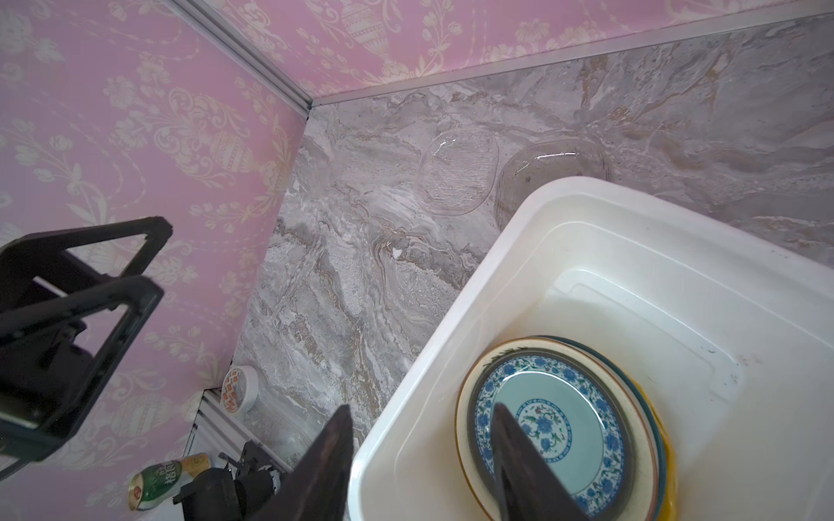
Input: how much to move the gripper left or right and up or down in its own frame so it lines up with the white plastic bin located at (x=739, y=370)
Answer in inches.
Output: It's 12.1in to the right and 5.1in down.
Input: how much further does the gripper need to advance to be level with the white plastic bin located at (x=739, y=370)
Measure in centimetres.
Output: 14.5cm ahead.
